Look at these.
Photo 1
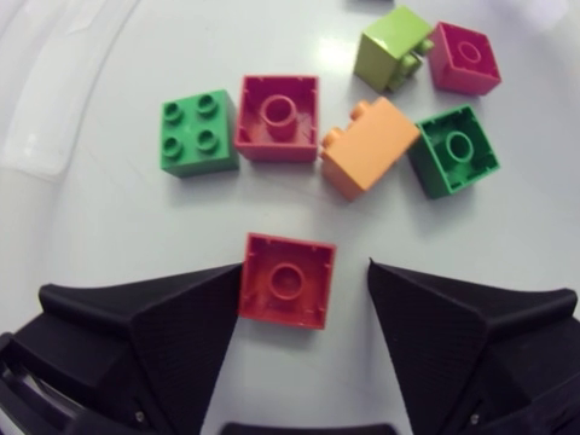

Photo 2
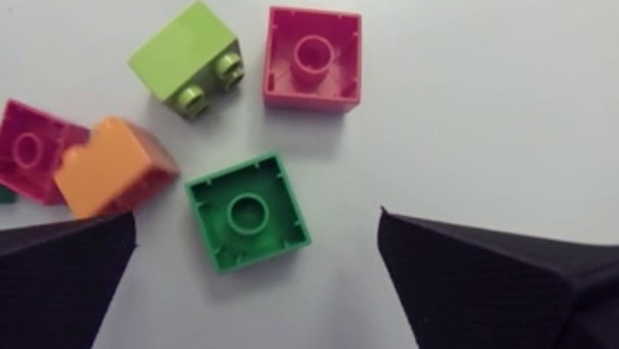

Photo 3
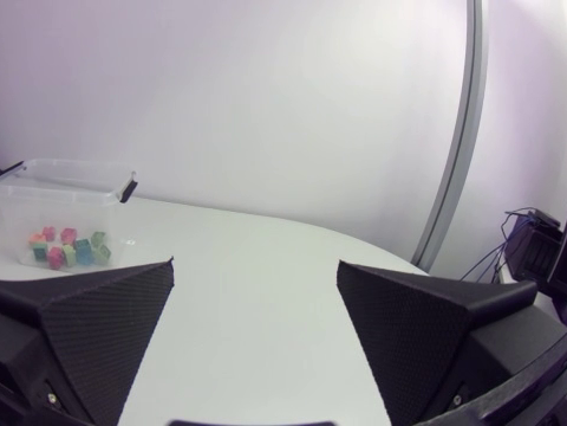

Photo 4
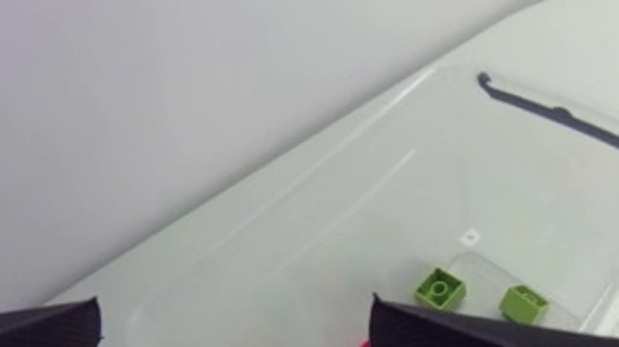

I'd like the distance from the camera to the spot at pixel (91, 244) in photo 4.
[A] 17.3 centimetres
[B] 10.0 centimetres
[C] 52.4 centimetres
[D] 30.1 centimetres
[C]
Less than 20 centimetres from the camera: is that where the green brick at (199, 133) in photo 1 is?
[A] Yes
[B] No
[A]
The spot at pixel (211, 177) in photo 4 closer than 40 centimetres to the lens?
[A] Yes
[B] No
[B]
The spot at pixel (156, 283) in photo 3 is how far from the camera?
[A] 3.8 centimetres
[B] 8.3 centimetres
[B]
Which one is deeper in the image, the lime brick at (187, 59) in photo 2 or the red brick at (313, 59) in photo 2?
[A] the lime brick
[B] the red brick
[B]
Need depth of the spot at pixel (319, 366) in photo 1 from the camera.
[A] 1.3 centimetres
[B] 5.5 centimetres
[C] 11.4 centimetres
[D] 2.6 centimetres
[C]
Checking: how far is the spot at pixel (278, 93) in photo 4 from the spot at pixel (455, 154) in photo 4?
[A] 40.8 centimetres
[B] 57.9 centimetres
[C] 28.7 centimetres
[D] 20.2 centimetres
[C]
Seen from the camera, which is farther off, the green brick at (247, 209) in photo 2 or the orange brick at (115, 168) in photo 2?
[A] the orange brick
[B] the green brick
[B]
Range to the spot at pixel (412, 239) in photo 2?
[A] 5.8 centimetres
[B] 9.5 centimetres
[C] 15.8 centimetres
[B]
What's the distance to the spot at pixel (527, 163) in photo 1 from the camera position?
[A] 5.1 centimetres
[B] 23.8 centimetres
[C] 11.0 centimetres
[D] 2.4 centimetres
[C]
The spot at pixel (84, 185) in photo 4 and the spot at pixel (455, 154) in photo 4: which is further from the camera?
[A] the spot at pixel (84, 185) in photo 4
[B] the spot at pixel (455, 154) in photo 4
[A]
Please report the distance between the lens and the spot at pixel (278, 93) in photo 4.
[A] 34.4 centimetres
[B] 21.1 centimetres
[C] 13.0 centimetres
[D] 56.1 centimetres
[D]
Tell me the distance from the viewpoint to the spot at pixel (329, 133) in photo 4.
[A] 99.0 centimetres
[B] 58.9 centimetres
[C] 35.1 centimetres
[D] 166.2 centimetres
[B]
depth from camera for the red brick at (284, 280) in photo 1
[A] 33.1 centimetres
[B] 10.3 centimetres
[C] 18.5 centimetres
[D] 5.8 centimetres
[B]
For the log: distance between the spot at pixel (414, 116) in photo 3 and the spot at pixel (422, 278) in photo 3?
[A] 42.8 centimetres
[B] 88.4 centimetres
[B]
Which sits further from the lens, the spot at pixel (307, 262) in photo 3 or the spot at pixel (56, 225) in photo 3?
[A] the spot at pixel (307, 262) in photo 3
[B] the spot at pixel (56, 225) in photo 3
[A]
